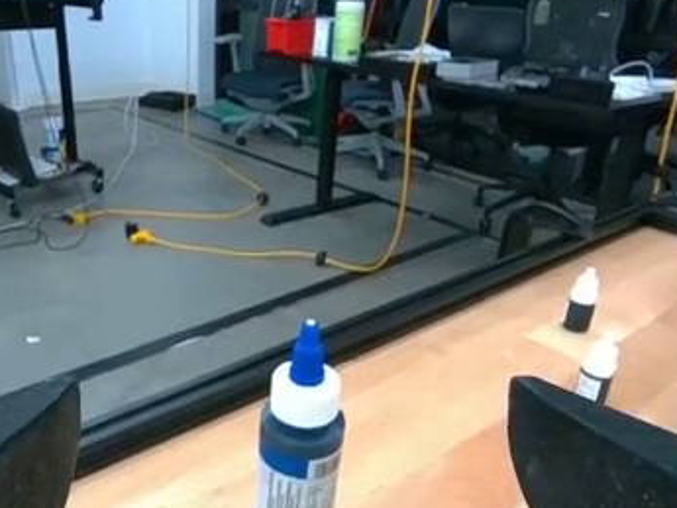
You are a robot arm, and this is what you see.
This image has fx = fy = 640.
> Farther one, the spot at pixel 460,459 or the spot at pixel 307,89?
The spot at pixel 307,89.
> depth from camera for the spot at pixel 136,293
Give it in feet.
7.2 ft.
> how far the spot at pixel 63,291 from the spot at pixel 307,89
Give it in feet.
6.6 ft.
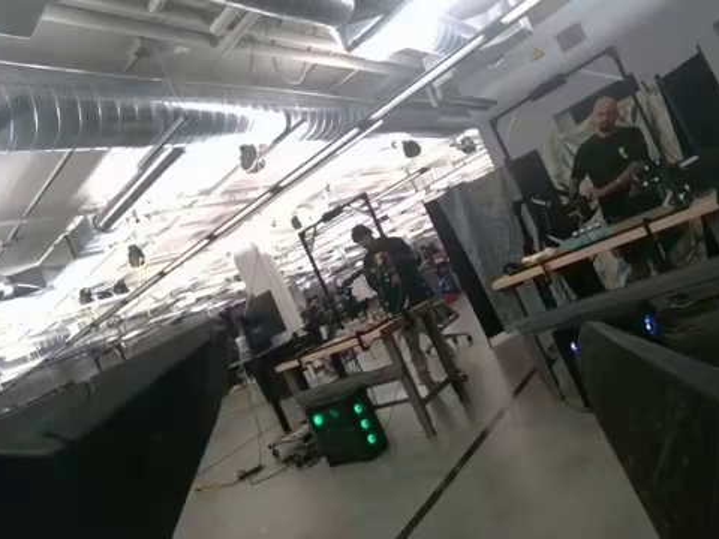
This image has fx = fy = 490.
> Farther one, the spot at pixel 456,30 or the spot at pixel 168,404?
The spot at pixel 456,30.
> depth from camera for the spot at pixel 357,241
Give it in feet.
12.3 ft.
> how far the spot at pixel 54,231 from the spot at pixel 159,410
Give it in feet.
17.8 ft.
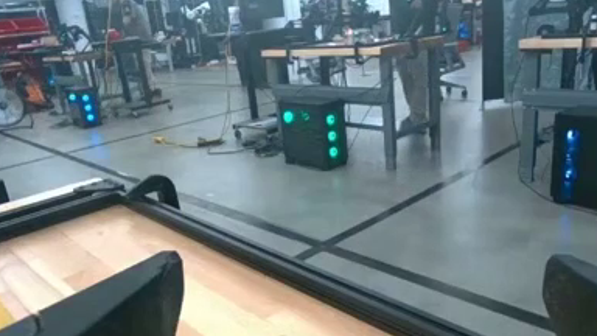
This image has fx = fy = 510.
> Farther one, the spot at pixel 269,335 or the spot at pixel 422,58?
The spot at pixel 422,58.
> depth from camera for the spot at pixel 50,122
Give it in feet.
17.7 ft.
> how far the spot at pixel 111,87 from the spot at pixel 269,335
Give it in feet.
18.1 ft.
